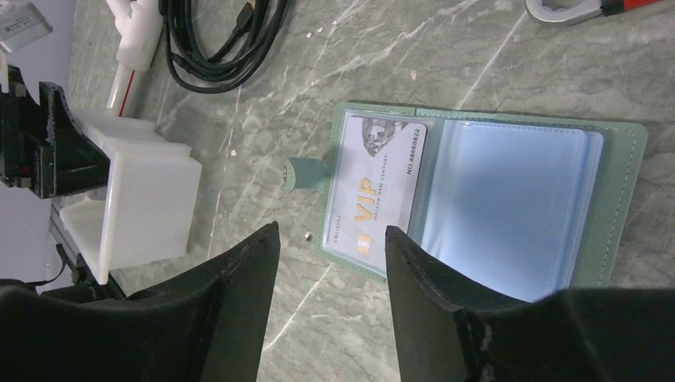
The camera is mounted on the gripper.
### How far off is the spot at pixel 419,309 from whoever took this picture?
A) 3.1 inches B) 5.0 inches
A

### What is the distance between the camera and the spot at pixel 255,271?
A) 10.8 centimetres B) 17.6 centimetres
A

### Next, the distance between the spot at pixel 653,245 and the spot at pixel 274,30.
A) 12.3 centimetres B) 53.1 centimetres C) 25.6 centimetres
C

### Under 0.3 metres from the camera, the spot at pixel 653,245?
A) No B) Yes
B

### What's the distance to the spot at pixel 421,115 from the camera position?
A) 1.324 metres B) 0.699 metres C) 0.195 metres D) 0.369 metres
C

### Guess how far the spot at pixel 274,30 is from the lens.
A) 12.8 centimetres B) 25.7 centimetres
B

